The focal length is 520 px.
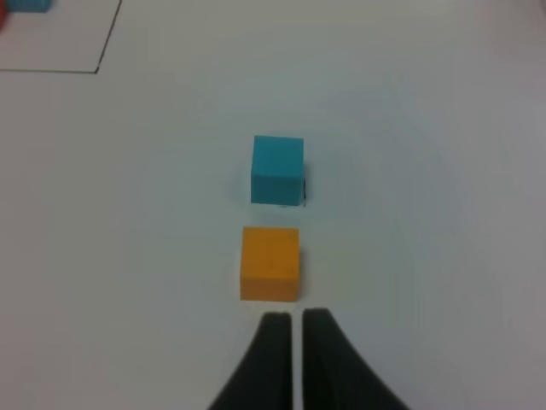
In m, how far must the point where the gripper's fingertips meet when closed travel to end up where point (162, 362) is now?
0.255

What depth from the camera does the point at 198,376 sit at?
0.347m

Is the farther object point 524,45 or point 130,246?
point 524,45

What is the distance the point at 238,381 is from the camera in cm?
8.7

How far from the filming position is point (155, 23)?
0.564 metres

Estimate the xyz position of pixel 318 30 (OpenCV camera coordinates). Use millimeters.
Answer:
(48, -191, 569)

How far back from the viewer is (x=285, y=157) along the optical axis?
0.413 m

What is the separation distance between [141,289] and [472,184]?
0.947ft

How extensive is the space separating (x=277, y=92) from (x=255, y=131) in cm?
5.6

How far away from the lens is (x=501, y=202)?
1.450ft

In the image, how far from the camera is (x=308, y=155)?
0.464 meters

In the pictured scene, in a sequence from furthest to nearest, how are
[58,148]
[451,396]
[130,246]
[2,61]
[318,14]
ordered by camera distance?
[318,14] > [2,61] > [58,148] > [130,246] > [451,396]

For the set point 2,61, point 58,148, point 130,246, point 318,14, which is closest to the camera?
point 130,246

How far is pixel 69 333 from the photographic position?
1.182 ft

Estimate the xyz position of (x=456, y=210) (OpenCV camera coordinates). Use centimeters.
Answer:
(15.1, 0.4, 43.5)

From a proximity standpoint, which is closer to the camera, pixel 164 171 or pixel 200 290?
pixel 200 290

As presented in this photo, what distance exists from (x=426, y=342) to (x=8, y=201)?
1.114ft

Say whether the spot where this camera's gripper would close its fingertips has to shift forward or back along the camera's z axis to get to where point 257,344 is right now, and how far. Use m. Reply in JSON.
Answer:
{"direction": "back", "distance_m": 0.021}

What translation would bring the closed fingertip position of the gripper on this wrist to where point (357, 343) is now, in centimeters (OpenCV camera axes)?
(5.5, 6.6, 24.4)

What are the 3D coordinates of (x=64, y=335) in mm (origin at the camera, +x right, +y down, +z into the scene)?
(-144, 88, 359)

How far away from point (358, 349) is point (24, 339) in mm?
228

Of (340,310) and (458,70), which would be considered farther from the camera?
(458,70)

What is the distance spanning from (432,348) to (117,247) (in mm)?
243

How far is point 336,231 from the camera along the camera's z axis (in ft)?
1.373

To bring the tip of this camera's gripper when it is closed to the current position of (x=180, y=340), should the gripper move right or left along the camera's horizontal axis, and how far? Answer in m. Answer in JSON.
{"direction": "left", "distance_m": 0.068}

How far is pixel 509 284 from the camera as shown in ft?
1.301

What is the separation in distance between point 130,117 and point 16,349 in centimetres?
22.4
